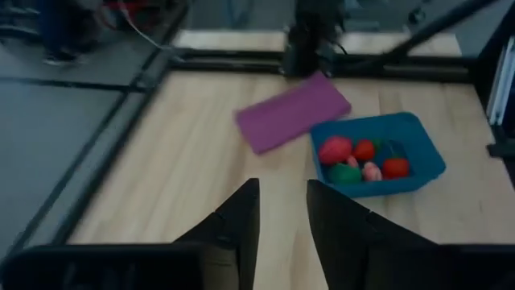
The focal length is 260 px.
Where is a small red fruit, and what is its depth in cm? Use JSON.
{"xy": [364, 153], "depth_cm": 45.0}
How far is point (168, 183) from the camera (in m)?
0.496
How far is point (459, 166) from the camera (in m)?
0.450
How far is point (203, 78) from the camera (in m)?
0.667
